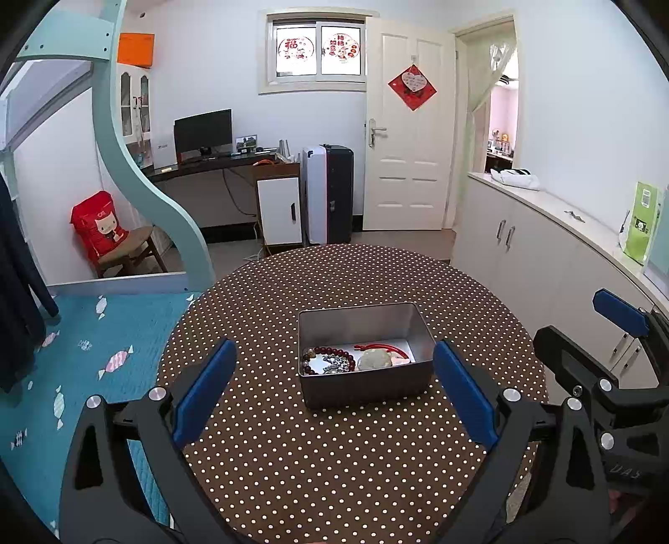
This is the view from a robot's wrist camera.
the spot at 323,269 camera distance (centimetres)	50.6
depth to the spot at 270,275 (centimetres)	48.7
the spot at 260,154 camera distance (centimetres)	155.3
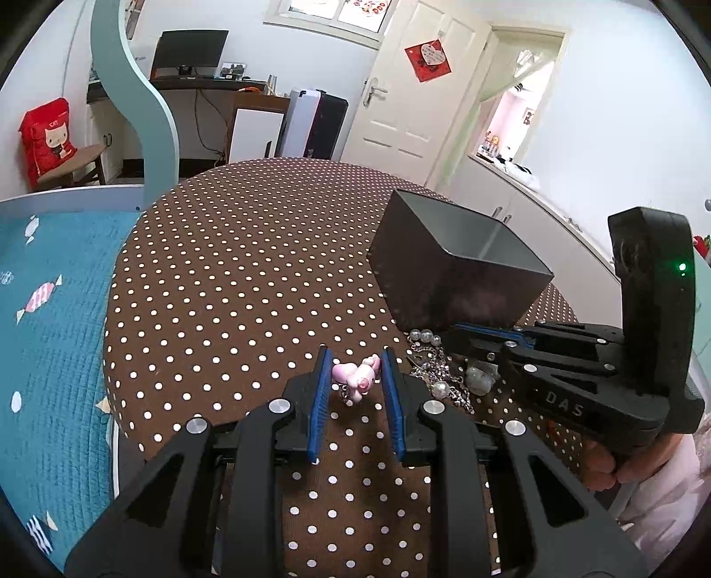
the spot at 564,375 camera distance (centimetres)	9.5
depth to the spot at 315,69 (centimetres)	152.1
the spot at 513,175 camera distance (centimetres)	113.5
